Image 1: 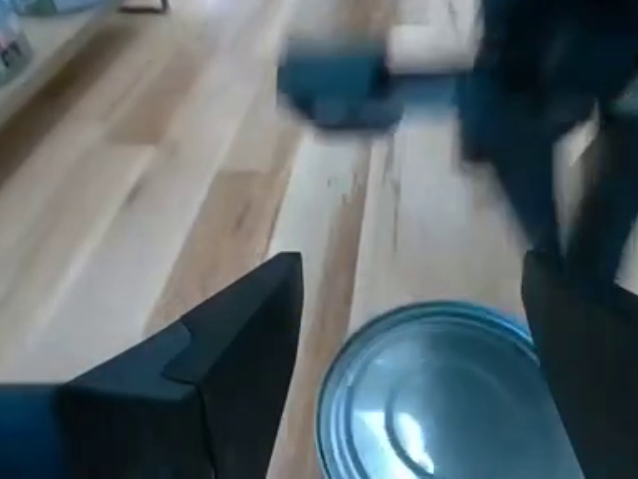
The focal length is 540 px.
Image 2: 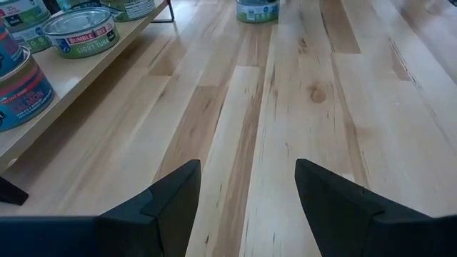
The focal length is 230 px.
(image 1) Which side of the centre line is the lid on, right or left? right
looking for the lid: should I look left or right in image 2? left
